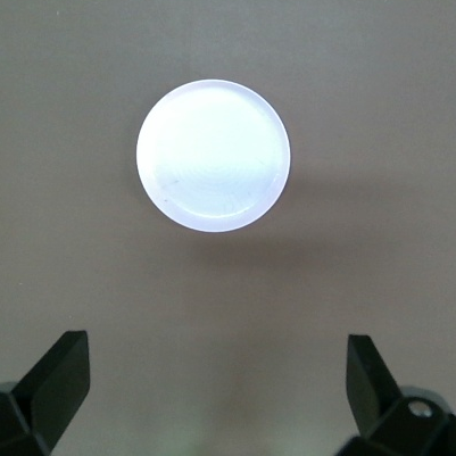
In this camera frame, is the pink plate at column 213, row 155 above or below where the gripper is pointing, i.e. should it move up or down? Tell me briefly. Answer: Up.
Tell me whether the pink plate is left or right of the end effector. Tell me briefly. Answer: Left, I think.
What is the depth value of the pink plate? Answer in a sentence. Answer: It's about 54.3 cm away.
